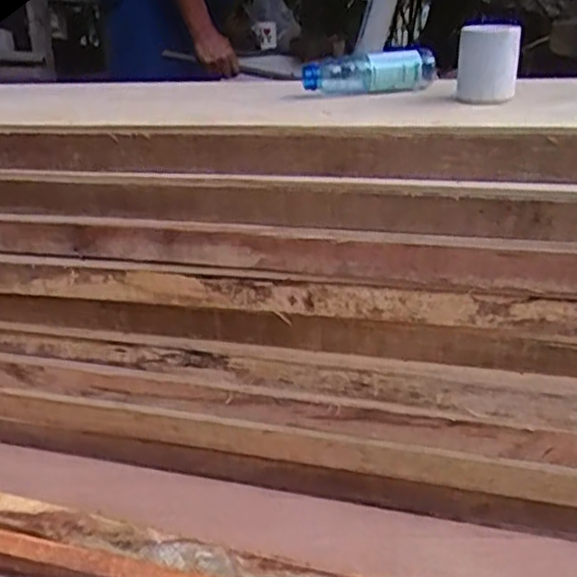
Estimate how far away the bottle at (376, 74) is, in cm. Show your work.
Edges: (301, 77), (435, 68)
Physical size ≈ 22.2 cm
Apparent size = √((435 − 301)² + (77 − 68)²) = 134 px
Focal length ≈ 650 px
Distance = focal length × physical size ÷ apparent size = 650 × 22.2 ÷ 134 = 107.7 cm
